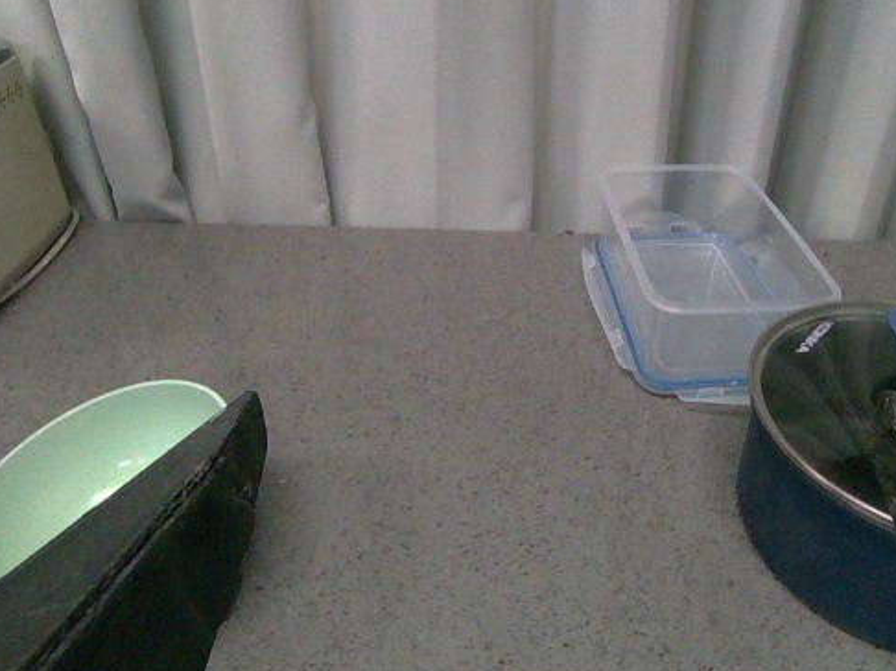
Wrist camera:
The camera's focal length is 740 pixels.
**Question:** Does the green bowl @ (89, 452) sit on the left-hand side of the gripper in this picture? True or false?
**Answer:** true

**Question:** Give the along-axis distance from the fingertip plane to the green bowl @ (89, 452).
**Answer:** roughly 0.216 m

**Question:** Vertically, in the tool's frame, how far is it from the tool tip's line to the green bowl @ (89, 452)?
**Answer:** down by 0.233 m

